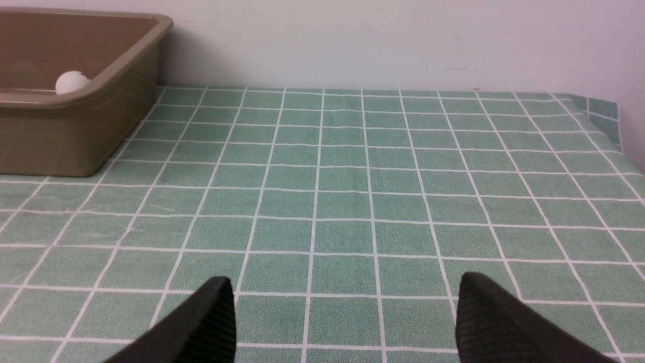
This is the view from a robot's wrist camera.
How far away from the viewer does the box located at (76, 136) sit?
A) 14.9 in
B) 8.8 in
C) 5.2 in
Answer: A
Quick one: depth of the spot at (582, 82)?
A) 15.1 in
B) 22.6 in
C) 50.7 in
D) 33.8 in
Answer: B
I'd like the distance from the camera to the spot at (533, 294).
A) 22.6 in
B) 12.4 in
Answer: B
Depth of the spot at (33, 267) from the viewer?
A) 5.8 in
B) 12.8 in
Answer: B
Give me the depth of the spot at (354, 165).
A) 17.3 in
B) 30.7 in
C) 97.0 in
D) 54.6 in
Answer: A
